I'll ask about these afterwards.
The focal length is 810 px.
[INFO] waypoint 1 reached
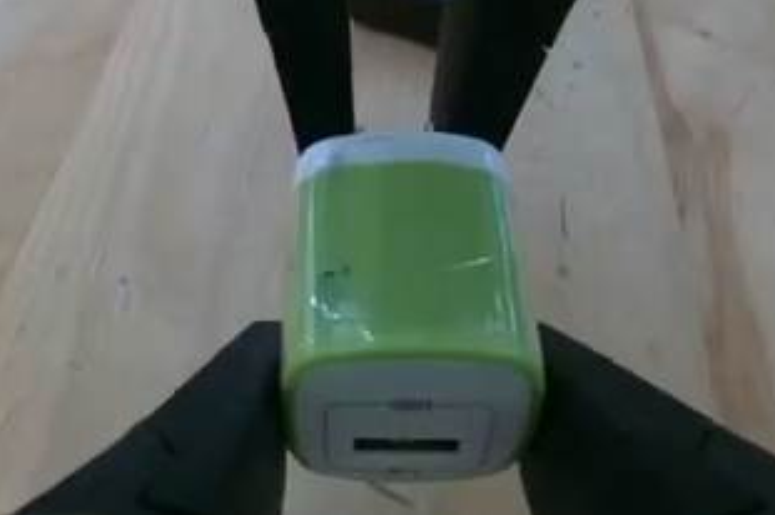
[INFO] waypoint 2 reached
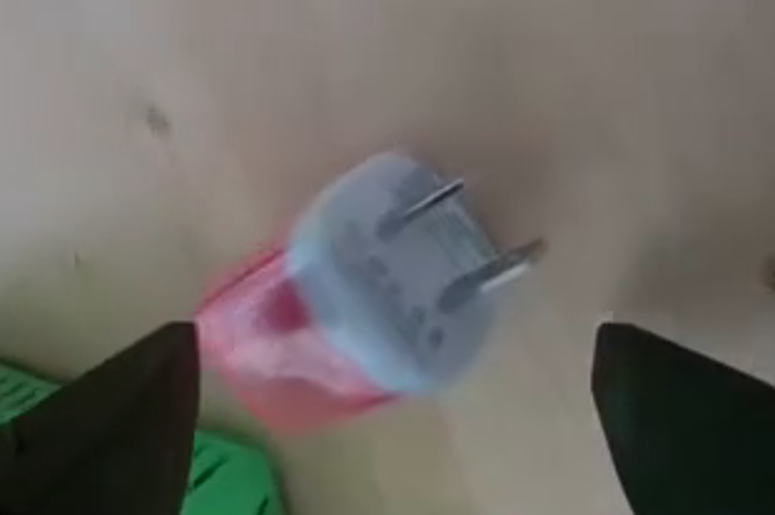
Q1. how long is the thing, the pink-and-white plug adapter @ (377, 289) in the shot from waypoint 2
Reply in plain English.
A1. The estimate for the length of the pink-and-white plug adapter @ (377, 289) in the shot from waypoint 2 is 1.7 inches.

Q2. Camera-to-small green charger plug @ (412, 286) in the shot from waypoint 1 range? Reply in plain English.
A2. The small green charger plug @ (412, 286) in the shot from waypoint 1 appears at a camera distance of 3.4 inches.

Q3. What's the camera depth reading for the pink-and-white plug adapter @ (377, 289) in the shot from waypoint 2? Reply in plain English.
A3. The photo places the pink-and-white plug adapter @ (377, 289) in the shot from waypoint 2 at a depth of 4.1 inches.

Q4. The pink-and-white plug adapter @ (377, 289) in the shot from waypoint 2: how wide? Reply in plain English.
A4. The physical width of the pink-and-white plug adapter @ (377, 289) in the shot from waypoint 2 comes out to 1.1 inches.

